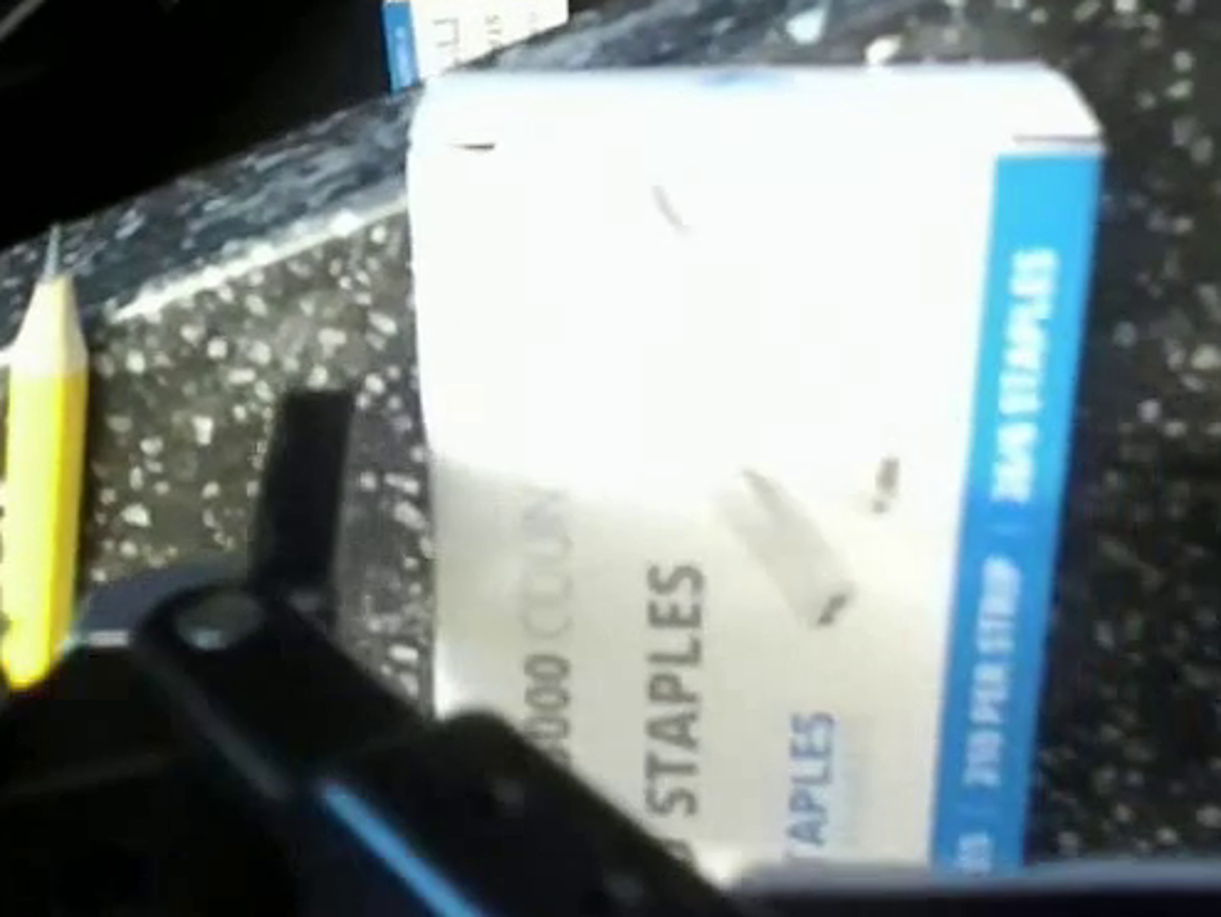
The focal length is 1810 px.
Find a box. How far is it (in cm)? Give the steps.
Position in the image: (718, 384)
Endpoints: (428, 468), (1068, 468)
Size in the image = 1068 − 428 = 640 px
True size ≈ 5.6 cm
Distance from the camera = focal length × true size ÷ size in the image = 1810 × 5.6 ÷ 640 = 15.8 cm
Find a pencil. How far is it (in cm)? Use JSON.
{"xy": [43, 456], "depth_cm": 18.1}
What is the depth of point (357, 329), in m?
0.177
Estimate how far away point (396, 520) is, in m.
0.184
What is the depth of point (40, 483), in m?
0.182
